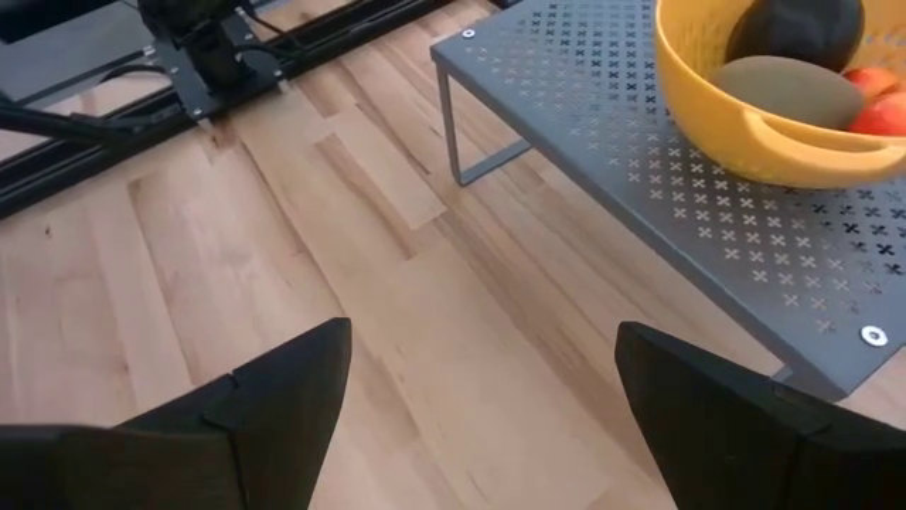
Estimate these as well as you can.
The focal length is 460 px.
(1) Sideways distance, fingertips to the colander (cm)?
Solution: 10.6 to the right
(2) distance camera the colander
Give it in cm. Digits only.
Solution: 16.0
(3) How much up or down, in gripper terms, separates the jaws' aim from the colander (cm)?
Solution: 3.5 up
